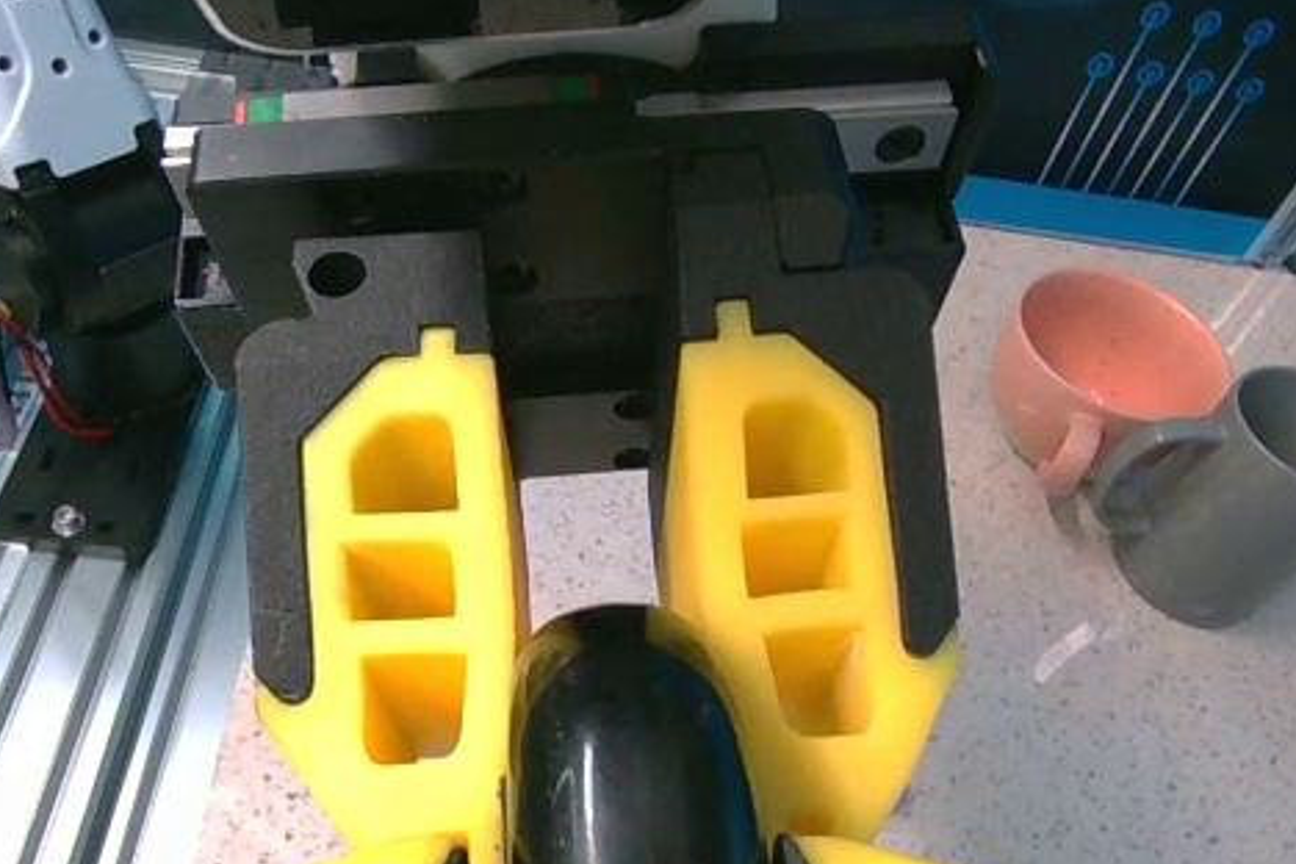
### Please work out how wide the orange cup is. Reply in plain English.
12.2 centimeters

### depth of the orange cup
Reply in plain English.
The camera is 61.7 centimeters from the orange cup.

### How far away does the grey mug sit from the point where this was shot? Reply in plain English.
I'd say 49.9 centimeters.

